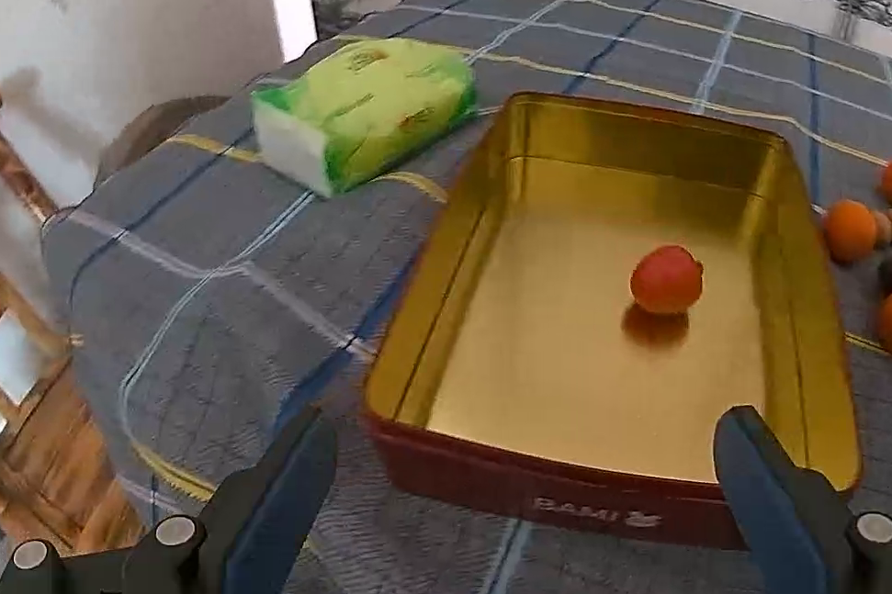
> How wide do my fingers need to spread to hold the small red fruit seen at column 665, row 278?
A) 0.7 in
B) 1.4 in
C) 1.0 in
B
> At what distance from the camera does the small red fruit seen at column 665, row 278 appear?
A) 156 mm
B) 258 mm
B
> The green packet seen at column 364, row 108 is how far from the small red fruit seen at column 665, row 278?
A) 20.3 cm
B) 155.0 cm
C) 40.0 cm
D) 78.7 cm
A
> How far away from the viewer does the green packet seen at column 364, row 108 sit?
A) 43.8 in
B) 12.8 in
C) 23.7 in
B
